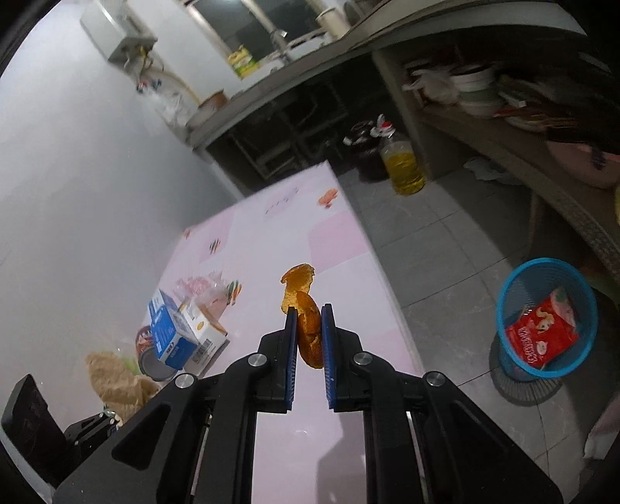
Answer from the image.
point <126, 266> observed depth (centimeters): 55.2
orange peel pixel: <302, 310>
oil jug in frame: 1
